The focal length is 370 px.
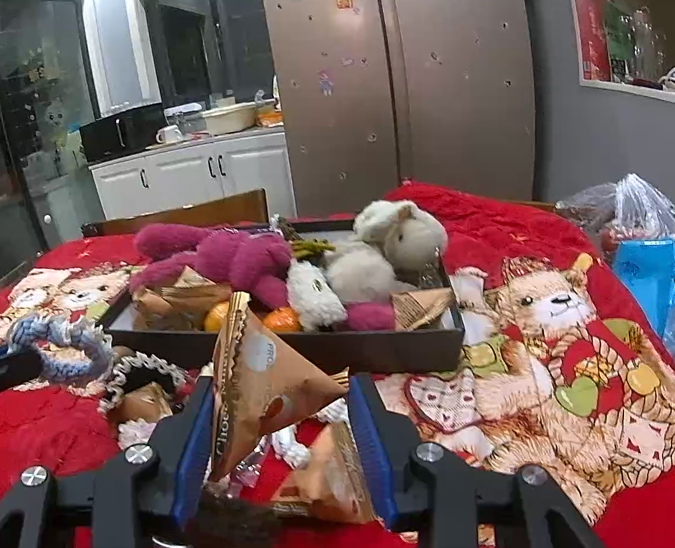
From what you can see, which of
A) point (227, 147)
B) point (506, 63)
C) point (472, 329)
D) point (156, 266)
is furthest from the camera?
point (227, 147)

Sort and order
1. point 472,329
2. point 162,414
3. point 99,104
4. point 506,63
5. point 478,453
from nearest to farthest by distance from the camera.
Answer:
point 478,453 < point 162,414 < point 472,329 < point 506,63 < point 99,104

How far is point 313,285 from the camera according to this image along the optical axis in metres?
0.264

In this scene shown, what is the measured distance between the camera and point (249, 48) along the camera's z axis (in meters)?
1.811

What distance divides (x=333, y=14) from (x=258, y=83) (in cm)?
107.1

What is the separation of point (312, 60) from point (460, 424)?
118.7 cm

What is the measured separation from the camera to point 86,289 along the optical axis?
0.419m

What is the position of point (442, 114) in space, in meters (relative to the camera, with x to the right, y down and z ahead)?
(0.365, -0.529, 1.101)

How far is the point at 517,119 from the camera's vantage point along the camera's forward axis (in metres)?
1.057

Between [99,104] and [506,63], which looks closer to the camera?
[506,63]

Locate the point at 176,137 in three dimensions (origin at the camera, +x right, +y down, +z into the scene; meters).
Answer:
(-0.858, -0.764, 1.766)

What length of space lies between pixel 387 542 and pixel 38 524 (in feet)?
0.544

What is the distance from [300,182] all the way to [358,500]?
1.239 meters

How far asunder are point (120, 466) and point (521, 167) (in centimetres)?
135.0

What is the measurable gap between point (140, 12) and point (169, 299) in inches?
95.89

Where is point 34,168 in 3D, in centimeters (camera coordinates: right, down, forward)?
(-167.2, -63.1, 146.4)

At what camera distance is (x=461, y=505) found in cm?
5.8

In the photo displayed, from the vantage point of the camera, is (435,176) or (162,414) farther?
(435,176)

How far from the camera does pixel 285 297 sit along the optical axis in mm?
299

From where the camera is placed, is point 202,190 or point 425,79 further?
point 202,190

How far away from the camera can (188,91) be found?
1986 millimetres

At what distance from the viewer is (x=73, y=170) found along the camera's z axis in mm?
1799

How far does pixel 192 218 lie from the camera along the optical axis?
0.712 m
